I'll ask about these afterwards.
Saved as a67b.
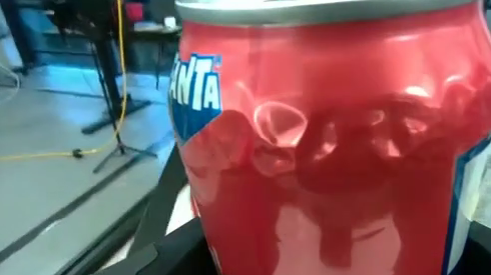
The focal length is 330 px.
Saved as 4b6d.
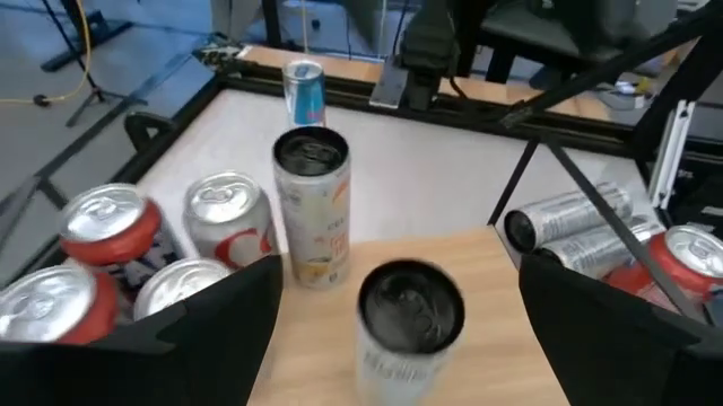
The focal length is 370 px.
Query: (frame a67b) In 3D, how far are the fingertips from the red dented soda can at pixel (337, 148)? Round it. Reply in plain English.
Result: About 0.06 m from the red dented soda can at pixel (337, 148).
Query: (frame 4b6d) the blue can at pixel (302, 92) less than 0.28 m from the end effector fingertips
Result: Nope
